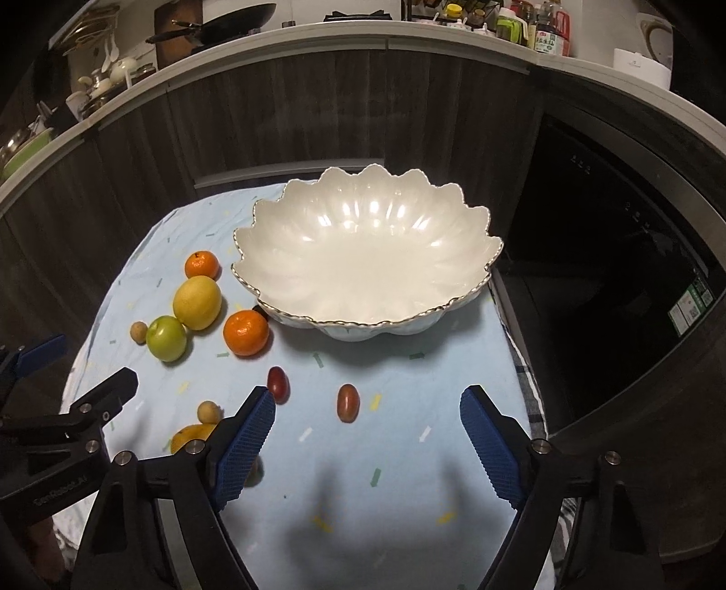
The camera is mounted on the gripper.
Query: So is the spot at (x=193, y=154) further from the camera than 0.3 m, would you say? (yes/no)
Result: Yes.
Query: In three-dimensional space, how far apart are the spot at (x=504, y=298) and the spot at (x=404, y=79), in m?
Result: Approx. 0.738 m.
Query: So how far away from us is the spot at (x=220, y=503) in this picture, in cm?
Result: Approx. 5.5 cm.
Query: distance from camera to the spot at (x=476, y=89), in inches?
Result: Approx. 19.1 in.
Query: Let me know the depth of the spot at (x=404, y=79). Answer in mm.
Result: Approx. 487 mm.
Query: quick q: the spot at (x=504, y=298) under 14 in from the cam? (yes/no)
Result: No.
